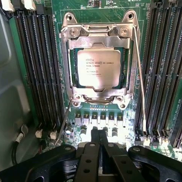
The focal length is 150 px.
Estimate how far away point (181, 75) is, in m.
0.150
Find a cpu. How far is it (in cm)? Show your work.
Position in the image: (98, 68)
Edges: (77, 70), (120, 70)
Size in the image = 120 − 77 = 43 px
True size ≈ 4.4 cm
Distance = focal length × true size ÷ size in the image = 150 × 4.4 ÷ 43 = 15.3 cm
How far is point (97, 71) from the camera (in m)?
0.153
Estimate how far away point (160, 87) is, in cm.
15.6
